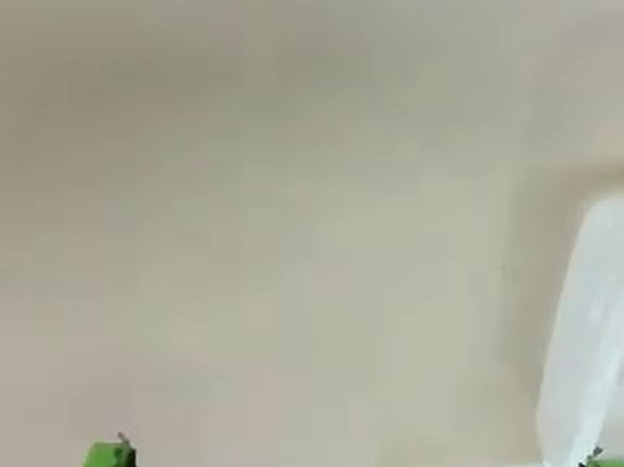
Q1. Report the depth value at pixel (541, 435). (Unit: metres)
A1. 0.46

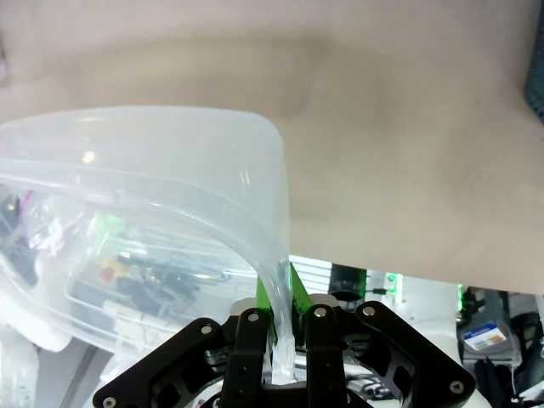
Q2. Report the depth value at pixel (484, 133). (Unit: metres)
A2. 0.25

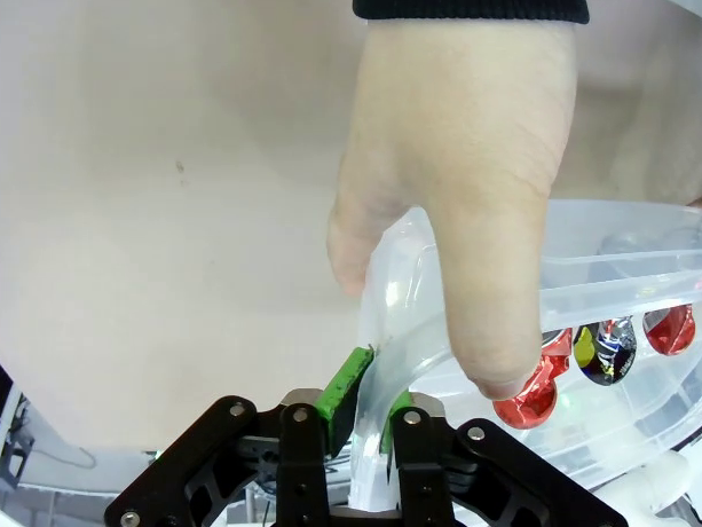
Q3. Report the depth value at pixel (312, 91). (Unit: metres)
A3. 0.27

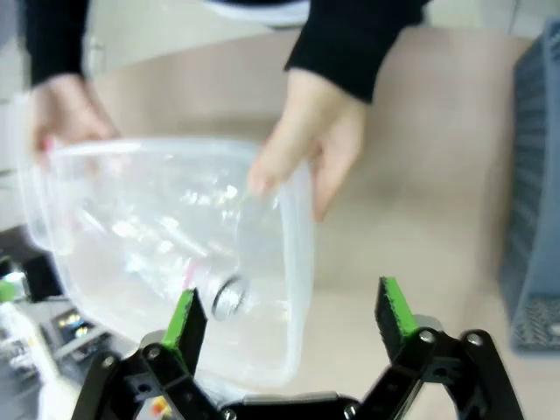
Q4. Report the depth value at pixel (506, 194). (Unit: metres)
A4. 0.30

